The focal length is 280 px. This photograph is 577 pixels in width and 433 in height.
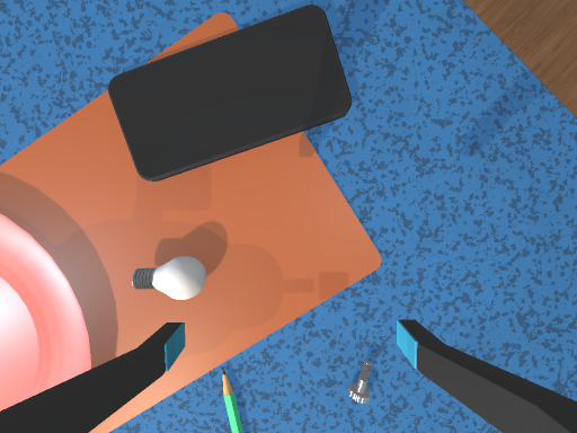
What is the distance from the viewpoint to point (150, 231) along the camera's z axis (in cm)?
19.7

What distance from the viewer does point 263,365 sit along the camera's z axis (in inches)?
8.02

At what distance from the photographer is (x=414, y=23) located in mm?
183

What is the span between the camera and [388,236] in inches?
7.65

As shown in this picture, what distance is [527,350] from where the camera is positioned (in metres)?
0.198

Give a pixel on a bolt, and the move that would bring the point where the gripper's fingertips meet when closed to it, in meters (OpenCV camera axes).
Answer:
[360, 386], offset (0.049, 0.068, 0.074)

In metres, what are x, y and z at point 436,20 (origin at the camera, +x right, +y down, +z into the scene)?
(0.097, -0.128, 0.183)

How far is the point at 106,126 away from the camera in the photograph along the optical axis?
192mm

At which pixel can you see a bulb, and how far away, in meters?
[172,277], 0.170 meters

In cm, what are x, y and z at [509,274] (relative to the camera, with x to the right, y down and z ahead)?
(15.4, 4.0, 19.4)

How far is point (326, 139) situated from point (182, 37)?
0.389 ft

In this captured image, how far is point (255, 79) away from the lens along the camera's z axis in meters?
0.179

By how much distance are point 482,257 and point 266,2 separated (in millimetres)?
226

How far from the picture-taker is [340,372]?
0.203 metres

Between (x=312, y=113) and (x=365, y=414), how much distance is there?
0.217 m

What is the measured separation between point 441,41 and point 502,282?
169 mm

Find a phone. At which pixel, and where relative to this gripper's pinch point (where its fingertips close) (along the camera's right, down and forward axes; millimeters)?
(231,94), offset (-38, -128, 61)
